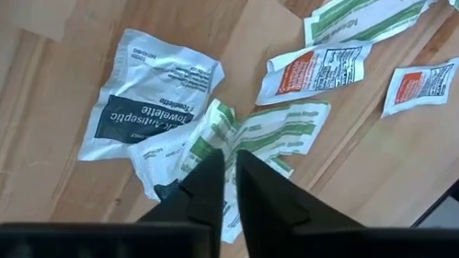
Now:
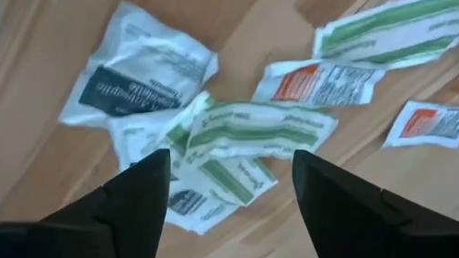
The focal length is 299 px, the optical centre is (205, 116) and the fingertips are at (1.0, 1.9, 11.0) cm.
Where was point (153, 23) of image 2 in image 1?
[156, 44]
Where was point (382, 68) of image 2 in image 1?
[368, 43]
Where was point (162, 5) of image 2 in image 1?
[161, 26]
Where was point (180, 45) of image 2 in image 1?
[184, 60]
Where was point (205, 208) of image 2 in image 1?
[230, 216]
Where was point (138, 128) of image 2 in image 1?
[157, 150]
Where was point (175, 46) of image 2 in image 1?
[179, 62]
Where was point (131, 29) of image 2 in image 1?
[136, 53]
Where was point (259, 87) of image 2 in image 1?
[264, 84]
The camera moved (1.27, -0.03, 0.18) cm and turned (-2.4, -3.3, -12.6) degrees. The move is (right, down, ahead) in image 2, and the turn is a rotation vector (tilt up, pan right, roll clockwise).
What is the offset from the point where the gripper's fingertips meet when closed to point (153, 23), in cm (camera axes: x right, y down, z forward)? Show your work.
Same point in image 1: (156, 44)
Lens distortion: small
Corrected for the turn = (156, 44) rotated by (2.4, 3.3, 12.6) degrees = (191, 24)
Parallax in x = 191 − 153 = 38 px
Pixels from centre = 191 − 205 = -14 px
Depth = (focal length × move right − pixels from centre × move ahead) / parallax = (299 × 1.27 − (-14) × 0.18) / 38 = (379.73 − (-2.52)) / 38 = 382.25 / 38 = 10.1 cm
Right of the camera = (x − centre x) × depth / focal length = (153 − 205) × 10.1 / 299 = -1.8 cm
Down from the camera = (y − centre y) × depth / focal length = (23 − 116) × 10.1 / 299 = -3.1 cm
Offset = (right, down, depth) − fingertips = (-1.8, -3.1, 10.1) − (1.0, 1.9, 11.0) = (-2.8, -5.0, -0.9) cm
Would closing now pinch that exact spot? no
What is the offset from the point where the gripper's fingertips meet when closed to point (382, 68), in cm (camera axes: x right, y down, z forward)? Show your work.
Same point in image 1: (368, 43)
Lens distortion: small
Corrected for the turn = (368, 43) rotated by (2.4, 3.3, 12.6) degrees = (407, 68)
Parallax in x = 407 − 382 = 25 px
Pixels from centre = 407 − 205 = 202 px
Depth = (focal length × move right − pixels from centre × move ahead) / parallax = (299 × 1.27 − 202 × 0.18) / 25 = (379.73 − 36.36) / 25 = 343.37 / 25 = 13.7 cm
Right of the camera = (x − centre x) × depth / focal length = (382 − 205) × 13.7 / 299 = 8.1 cm
Down from the camera = (y − centre y) × depth / focal length = (68 − 116) × 13.7 / 299 = -2.2 cm
Offset = (right, down, depth) − fingertips = (8.1, -2.2, 13.7) − (1.0, 1.9, 11.0) = (7.1, -4.1, 2.7) cm
Would closing now pinch that exact spot? no
